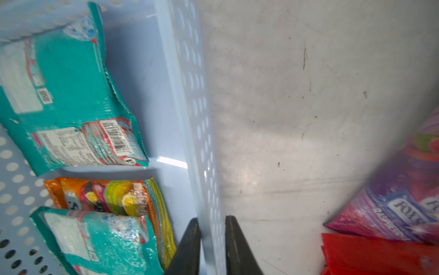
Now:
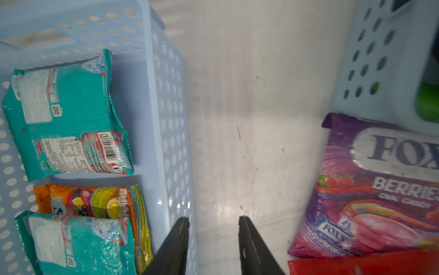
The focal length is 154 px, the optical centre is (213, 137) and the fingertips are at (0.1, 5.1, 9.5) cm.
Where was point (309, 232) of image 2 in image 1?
[369, 206]
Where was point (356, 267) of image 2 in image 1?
[424, 256]
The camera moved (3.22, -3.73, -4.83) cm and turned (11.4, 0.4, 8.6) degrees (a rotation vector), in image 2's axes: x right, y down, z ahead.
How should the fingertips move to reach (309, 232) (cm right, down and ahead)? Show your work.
Match in image 1: (369, 206)
Lens distortion: small
Without the rotation = (369, 206) rotated by (-11.4, -0.4, -8.6) degrees = (394, 218)
Shift in x = 394 - 309 = 85 px
Pixels from centre = 394 - 213 = 181 px
Depth = (focal length · move right - pixels from centre · move ahead) / shift = (154 · 3.22 - 181 · (-4.83)) / 85 = (495.88 - (-874.23)) / 85 = 1370.11 / 85 = 16.1 cm
Right of the camera ≈ 10.1 cm
Down from the camera ≈ 9.2 cm
Offset = (right, down, depth) - fingertips = (10.1, 9.2, 16.1) - (0.1, 5.1, 9.5) = (10.0, 4.1, 6.6) cm
Would the fingertips close on that exact spot? no
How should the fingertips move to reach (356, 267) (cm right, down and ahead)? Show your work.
Match in image 1: (424, 256)
Lens distortion: small
Without the rotation = (424, 256) rotated by (-11.4, -0.4, -8.6) degrees = (478, 270)
Shift in x = 478 - 356 = 122 px
Pixels from centre = 478 - 213 = 265 px
Depth = (focal length · move right - pixels from centre · move ahead) / shift = (154 · 3.22 - 265 · (-4.83)) / 122 = (495.88 - (-1279.95)) / 122 = 1775.83 / 122 = 14.6 cm
Right of the camera ≈ 13.7 cm
Down from the camera ≈ 11.5 cm
Offset = (right, down, depth) - fingertips = (13.7, 11.5, 14.6) - (0.1, 5.1, 9.5) = (13.6, 6.4, 5.1) cm
Would the fingertips close on that exact spot? no
